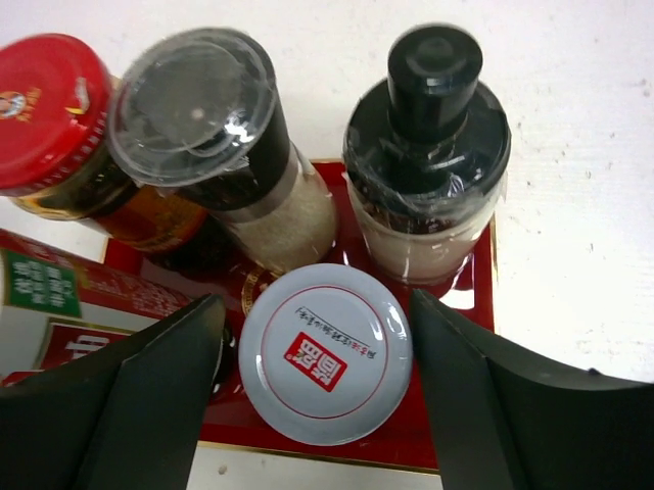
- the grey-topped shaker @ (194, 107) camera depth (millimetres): 133
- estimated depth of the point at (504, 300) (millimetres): 224
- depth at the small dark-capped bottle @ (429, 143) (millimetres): 125
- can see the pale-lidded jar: yes
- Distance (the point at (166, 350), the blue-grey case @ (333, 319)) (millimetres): not in frame
